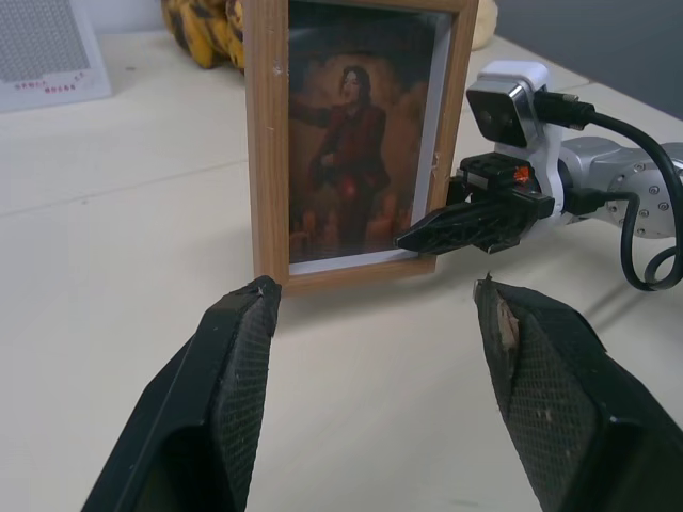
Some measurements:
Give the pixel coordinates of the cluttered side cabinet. Can't see any cluttered side cabinet
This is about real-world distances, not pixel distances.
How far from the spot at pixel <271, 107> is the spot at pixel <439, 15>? 3.8 inches
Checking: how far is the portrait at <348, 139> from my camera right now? 8.8 inches
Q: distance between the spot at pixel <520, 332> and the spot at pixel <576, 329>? 0.4 inches
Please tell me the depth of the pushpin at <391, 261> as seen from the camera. Not in the image
